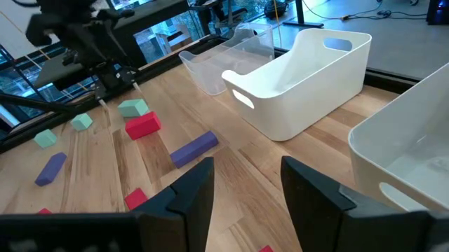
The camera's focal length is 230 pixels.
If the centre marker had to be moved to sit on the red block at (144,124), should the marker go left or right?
left
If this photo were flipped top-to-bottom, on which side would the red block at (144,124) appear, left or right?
left
